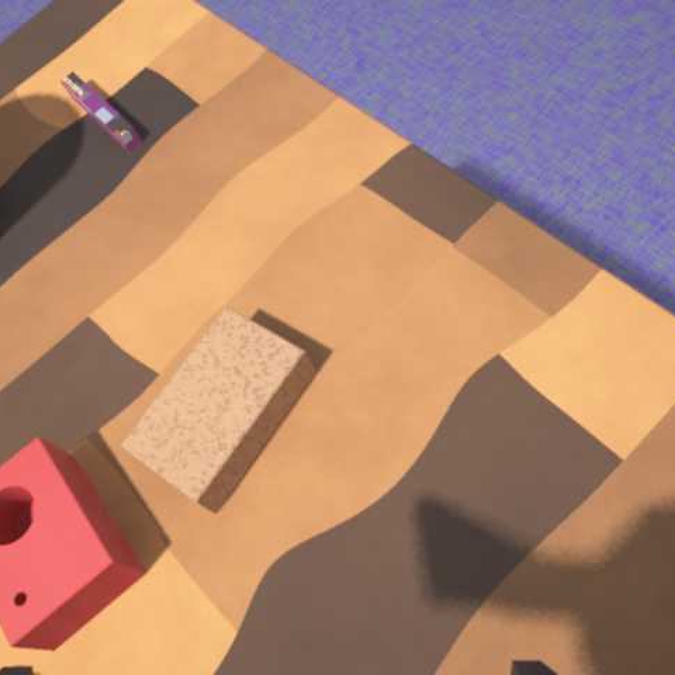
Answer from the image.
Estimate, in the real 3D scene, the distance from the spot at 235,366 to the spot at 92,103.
7.5 inches

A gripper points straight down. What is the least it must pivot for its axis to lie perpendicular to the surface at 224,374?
0°

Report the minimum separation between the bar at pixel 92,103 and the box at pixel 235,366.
5.1 inches

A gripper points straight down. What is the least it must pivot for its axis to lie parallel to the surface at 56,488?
89°

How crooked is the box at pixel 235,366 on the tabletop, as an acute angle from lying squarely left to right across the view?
56°

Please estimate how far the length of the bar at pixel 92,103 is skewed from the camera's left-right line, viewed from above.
48°

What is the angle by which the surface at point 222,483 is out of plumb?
0°

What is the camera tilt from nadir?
27°

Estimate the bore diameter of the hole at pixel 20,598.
0.2 inches

